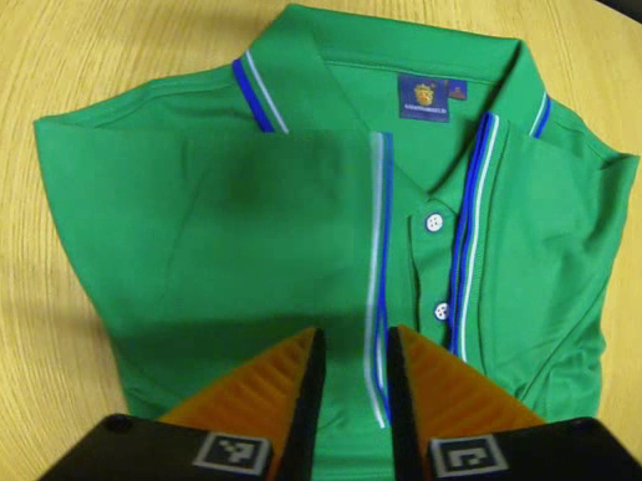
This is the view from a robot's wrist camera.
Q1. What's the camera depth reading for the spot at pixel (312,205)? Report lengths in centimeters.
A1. It's about 16.2 cm away.

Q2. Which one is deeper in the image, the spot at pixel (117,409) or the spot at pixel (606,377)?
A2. My answer is the spot at pixel (606,377).

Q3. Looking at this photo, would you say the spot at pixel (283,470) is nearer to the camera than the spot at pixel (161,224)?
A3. yes

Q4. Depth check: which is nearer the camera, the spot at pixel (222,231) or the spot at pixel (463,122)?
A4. The spot at pixel (222,231) is closer.

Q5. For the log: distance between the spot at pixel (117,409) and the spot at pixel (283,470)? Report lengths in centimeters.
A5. ~11.1 cm

